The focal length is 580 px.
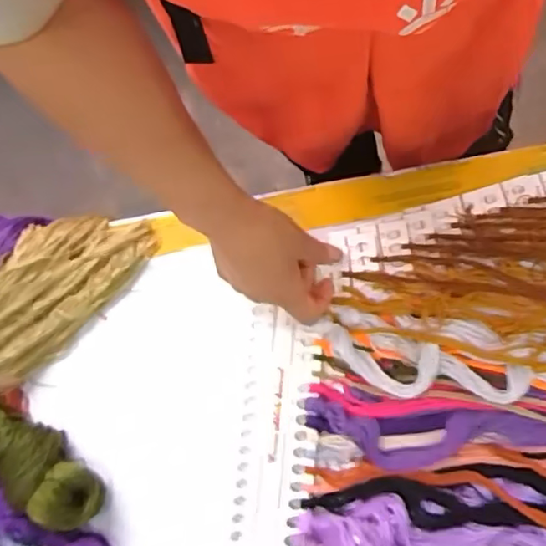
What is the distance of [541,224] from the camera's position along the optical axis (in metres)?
0.514

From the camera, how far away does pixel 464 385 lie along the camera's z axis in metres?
0.488

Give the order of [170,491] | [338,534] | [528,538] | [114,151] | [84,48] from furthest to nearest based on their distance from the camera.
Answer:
[170,491], [338,534], [528,538], [114,151], [84,48]

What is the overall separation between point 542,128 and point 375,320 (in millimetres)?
910

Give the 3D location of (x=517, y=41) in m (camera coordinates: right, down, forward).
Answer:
(0.237, -0.226, 0.507)

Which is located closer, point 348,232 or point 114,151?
point 114,151

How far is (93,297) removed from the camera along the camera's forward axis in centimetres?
59.9

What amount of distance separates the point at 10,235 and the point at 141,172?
0.269 metres

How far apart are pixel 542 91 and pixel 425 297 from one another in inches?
37.02

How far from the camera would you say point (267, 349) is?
1.856 ft

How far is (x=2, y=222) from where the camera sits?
629mm

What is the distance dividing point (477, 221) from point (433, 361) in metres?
0.141

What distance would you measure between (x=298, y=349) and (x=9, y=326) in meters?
0.262

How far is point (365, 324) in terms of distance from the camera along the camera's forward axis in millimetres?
537

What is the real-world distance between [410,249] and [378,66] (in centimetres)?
19.2

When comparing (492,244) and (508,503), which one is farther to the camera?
(492,244)

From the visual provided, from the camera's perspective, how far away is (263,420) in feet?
1.820

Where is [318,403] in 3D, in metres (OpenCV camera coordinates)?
(0.046, 0.114, 0.540)

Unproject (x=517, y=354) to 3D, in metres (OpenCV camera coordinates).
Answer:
(0.213, 0.070, 0.481)

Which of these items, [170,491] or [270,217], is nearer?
[270,217]

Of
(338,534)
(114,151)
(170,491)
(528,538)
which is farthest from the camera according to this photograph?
(170,491)

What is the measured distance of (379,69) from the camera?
16.72 inches

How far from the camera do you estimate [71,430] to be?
0.598m
